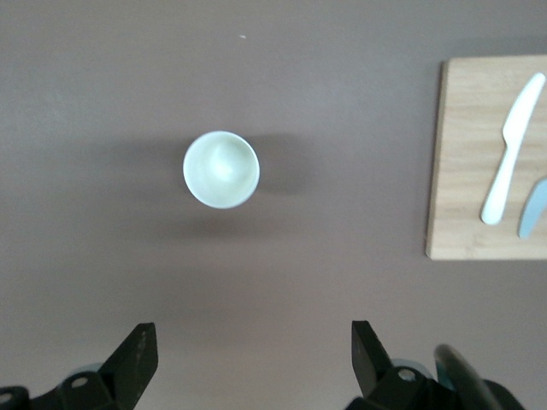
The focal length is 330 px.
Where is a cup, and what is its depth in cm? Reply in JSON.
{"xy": [220, 166], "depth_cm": 40.7}
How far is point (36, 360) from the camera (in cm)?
48.6
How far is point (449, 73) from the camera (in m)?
0.361
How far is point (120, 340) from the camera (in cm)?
47.3
